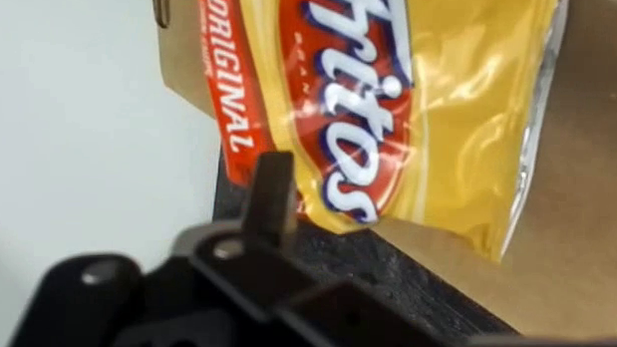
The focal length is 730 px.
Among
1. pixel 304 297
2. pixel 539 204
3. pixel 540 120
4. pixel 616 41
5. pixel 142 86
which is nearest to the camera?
pixel 304 297

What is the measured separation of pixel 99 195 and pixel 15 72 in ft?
0.53

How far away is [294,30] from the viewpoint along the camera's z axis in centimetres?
20.5

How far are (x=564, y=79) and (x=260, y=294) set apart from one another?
0.13 metres

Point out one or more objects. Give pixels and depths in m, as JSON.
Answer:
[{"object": "yellow snack bag", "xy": [392, 34], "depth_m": 0.187}]

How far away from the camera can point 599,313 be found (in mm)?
245

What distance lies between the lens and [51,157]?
2.083 feet

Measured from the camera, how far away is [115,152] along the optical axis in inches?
25.41

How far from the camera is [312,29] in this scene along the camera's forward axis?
0.662ft

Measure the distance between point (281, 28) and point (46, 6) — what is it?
0.60 m

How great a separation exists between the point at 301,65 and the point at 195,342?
0.359 ft

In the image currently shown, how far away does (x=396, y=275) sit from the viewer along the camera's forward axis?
0.48 metres

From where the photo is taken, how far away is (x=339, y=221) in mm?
227

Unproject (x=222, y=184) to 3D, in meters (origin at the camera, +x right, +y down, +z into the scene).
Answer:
(-0.069, 0.008, 0.605)

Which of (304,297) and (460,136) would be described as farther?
(460,136)

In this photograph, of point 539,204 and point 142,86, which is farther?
point 142,86

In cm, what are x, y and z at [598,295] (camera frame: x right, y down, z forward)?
(9.6, 4.0, 23.9)

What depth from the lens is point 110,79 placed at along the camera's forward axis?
27.30 inches
